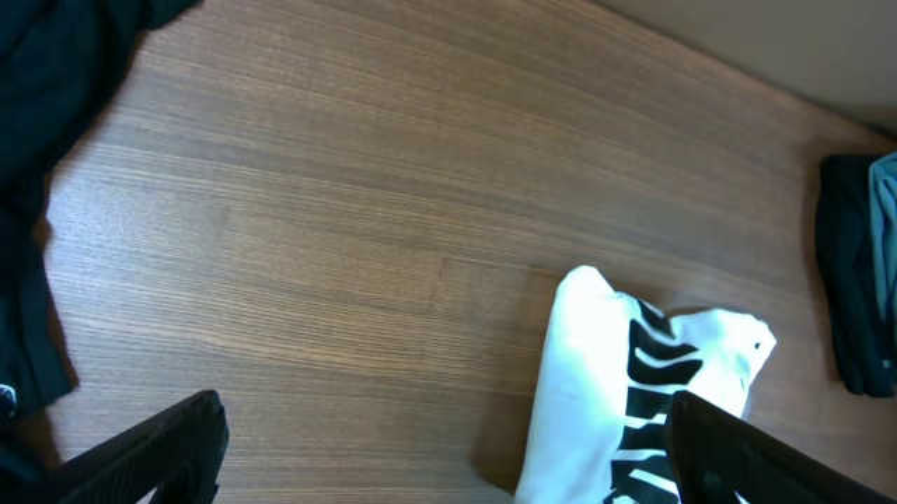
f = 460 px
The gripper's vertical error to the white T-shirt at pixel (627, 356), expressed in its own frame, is 18.0 cm down.
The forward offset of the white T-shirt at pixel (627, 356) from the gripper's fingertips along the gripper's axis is 24.2 cm.
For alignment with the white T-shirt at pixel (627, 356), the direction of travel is right.
